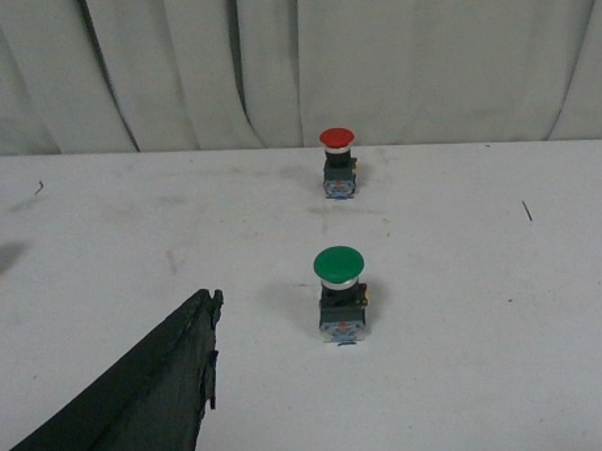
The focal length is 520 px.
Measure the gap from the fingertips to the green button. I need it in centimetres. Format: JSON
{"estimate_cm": 29.2}

